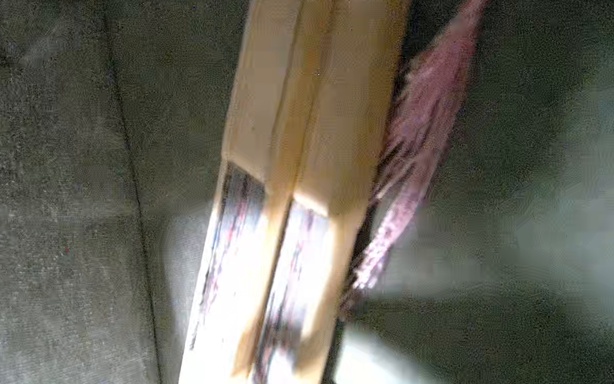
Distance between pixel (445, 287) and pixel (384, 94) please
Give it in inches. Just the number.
1.4
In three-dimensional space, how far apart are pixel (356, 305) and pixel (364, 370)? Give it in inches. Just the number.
0.6
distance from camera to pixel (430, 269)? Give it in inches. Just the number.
2.8
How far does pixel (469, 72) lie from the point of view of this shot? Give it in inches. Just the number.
2.7
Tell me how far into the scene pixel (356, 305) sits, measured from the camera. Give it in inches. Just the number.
3.3
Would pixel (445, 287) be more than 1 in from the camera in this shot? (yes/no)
yes
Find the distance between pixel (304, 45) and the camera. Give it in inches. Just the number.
3.0
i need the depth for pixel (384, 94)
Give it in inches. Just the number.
2.8
